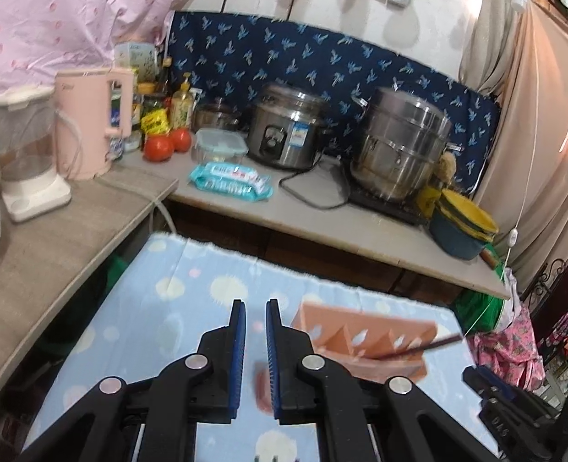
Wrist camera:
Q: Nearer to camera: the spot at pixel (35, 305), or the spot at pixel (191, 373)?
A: It's the spot at pixel (191, 373).
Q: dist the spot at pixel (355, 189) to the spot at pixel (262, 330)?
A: The distance is about 22.4 inches.
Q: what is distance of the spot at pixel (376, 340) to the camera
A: That's 12.1 inches.
